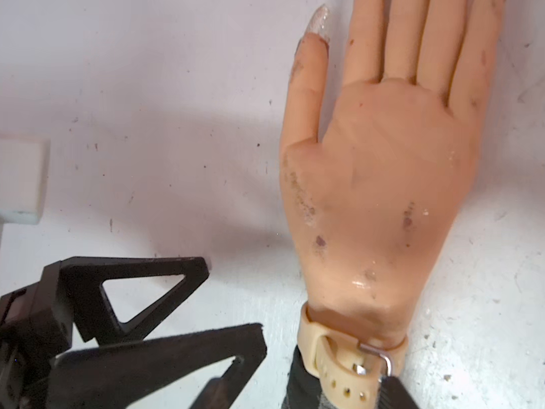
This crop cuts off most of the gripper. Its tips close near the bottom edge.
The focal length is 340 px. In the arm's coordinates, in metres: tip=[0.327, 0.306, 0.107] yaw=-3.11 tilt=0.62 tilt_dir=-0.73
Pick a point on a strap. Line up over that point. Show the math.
Strap: pixel (349, 365)
Where the gripper would land: (373, 321)
Error right in the picture ≈ -0.009 m
Error up in the picture ≈ -0.017 m
Picture right, in the arm's axes = (cos(yaw), sin(yaw)) = (cos(-3.11), sin(-3.11)) = (-1.000, -0.032)
Picture up, in the arm's axes = (-sin(yaw), cos(yaw)) = (0.032, -1.000)
Move = error right × picture right + error up × picture up = -0.009 × (-1.000, -0.032) + (-0.017) × (0.032, -1.000) = (0.008, 0.017) m
Target = tip + move = (0.327, 0.306) + (0.008, 0.017) = (0.335, 0.323) m
Length of the move = √(0.008² + 0.017²) = 0.019 m
Lined up to begin with (within 0.02 m)? 0.019 < 0.02, so yes
